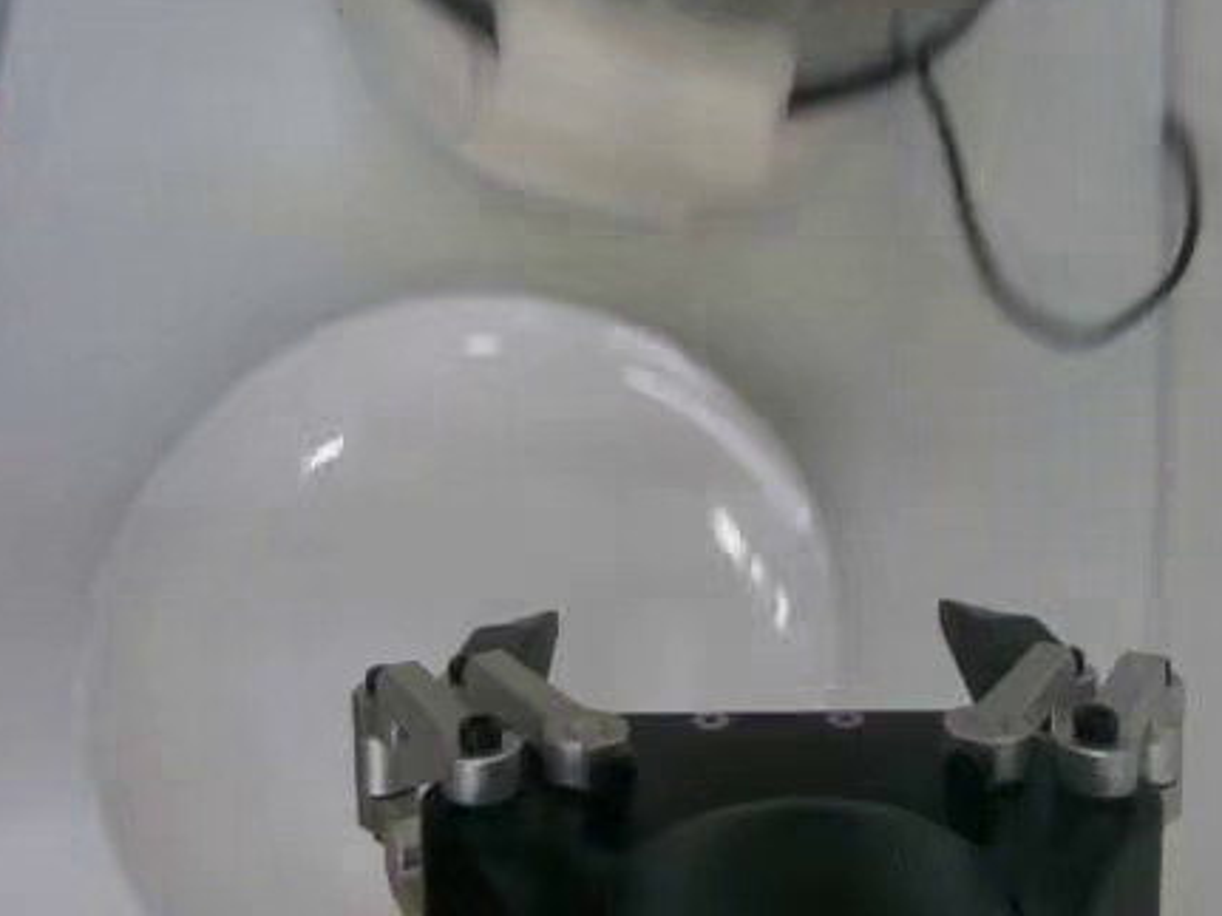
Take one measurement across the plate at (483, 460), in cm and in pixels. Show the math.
Actual span ≈ 30.3 cm
Opposite edges: (86, 753), (761, 422)
Span in the image = √((761 - 86)² + (753 - 422)²) = 752 px
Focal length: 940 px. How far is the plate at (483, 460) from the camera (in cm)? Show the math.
Depth = focal length · actual span / span in the image = 940 · 30.3 / 752 = 37.9 cm
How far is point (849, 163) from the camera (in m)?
0.49
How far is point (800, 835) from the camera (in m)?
0.13
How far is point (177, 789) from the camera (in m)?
0.37
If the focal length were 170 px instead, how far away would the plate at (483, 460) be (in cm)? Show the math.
Depth = focal length · actual span / span in the image = 170 · 30.3 / 752 = 6.8 cm
